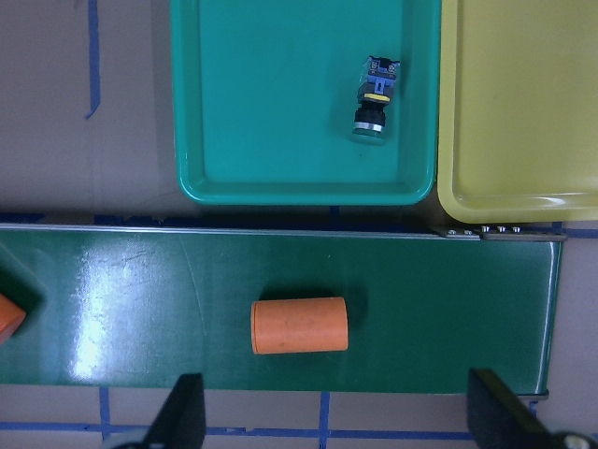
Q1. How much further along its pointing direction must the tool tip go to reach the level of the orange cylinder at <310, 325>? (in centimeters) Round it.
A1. 21 centimeters.

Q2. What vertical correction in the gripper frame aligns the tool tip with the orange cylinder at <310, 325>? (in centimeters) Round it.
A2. Down 5 centimeters.

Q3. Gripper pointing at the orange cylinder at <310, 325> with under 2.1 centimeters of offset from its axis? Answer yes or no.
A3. No.

